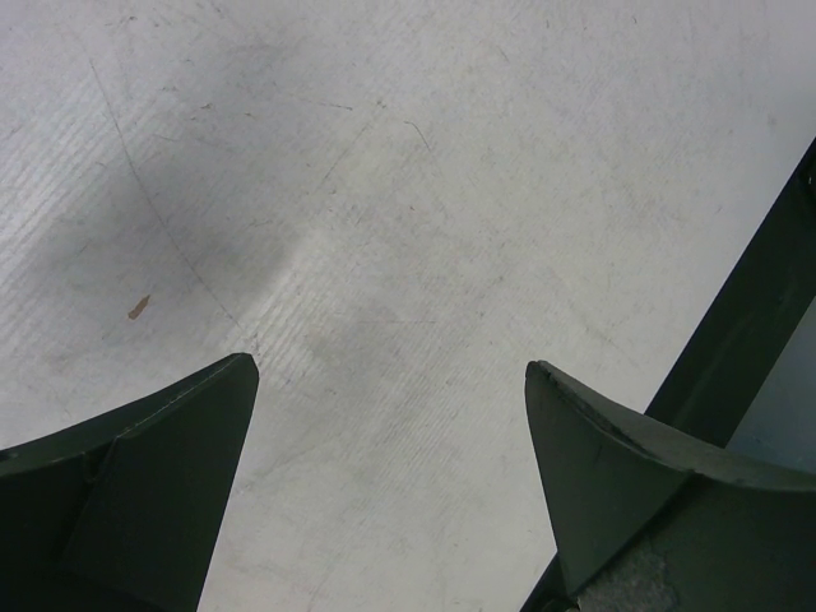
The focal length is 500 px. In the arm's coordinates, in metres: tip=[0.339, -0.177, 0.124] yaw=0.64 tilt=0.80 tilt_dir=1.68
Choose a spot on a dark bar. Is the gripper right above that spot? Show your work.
Dark bar: pixel (752, 320)
Spot straight below the gripper: (293, 302)
Offset right in the image: about 0.419 m
Offset up in the image: about -0.052 m
Image right, in the arm's axes = (cos(yaw), sin(yaw)) = (cos(0.64), sin(0.64)) = (0.802, 0.597)
Image up, in the arm's axes = (-sin(yaw), cos(yaw)) = (-0.597, 0.802)
Move = offset right * image right + offset up * image up = 0.419 * (0.802, 0.597) + (-0.052) * (-0.597, 0.802) = (0.367, 0.208) m
New position = tip + move = (0.339, -0.177) + (0.367, 0.208) = (0.706, 0.031) m
Distance to move = sqrt(0.367^2 + 0.208^2) = 0.422 m
Lined up (within 0.02 m)? 0.422 >= 0.02, so no
